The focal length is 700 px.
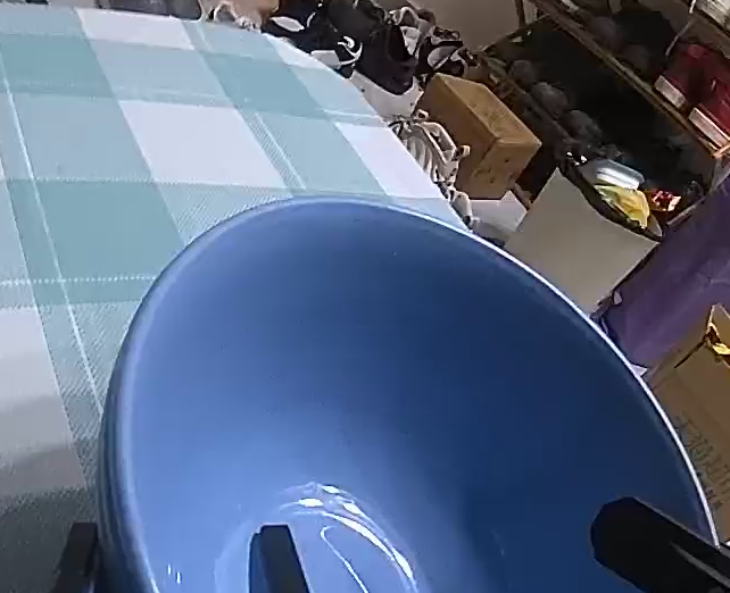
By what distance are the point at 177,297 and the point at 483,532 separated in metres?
0.14

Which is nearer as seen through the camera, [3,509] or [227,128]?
[3,509]

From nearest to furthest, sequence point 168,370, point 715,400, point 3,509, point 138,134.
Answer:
point 168,370, point 3,509, point 138,134, point 715,400

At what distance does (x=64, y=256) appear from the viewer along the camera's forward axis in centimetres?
28.8

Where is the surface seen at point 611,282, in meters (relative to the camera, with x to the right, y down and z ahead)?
(0.586, -0.042, 1.577)

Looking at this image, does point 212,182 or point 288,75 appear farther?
point 288,75

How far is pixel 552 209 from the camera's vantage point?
1546 mm

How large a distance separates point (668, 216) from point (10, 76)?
5.018 feet

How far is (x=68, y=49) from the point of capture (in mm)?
415

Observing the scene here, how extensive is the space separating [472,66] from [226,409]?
221.2cm

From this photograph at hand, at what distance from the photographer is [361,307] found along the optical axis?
214mm

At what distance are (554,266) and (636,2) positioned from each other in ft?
2.97

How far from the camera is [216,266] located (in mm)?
165

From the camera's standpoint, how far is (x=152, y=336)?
139 millimetres

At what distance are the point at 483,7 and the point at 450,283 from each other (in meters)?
2.53

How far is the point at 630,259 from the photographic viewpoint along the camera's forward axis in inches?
60.28

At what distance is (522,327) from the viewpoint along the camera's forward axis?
0.24m

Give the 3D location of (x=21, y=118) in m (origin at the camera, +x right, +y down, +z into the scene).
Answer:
(-0.183, -0.103, 0.341)

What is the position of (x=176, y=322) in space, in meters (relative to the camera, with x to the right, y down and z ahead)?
(-0.042, 0.006, 0.152)

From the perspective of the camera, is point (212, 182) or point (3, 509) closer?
point (3, 509)

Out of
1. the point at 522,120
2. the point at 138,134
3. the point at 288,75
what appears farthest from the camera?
the point at 522,120

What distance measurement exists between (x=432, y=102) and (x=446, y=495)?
5.772ft

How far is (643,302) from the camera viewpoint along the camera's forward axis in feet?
5.63
